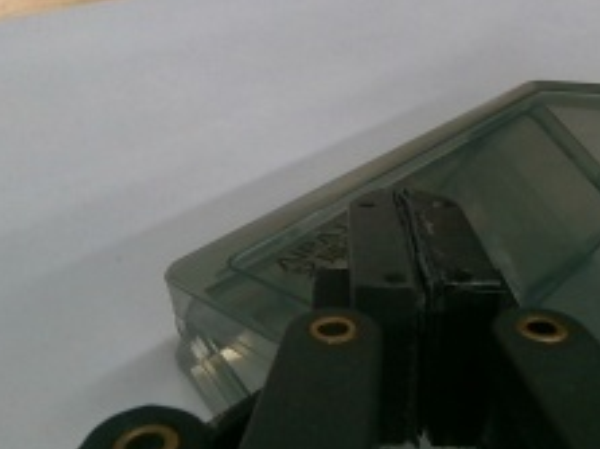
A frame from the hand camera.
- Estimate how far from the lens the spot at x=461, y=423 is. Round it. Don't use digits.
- Three inches.
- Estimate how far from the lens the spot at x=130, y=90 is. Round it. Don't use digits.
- Ten inches.
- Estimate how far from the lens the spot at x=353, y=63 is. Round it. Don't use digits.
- Twelve inches.
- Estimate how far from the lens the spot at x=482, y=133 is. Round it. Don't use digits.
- Ten inches.
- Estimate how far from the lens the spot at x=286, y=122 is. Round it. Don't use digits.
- Ten inches.
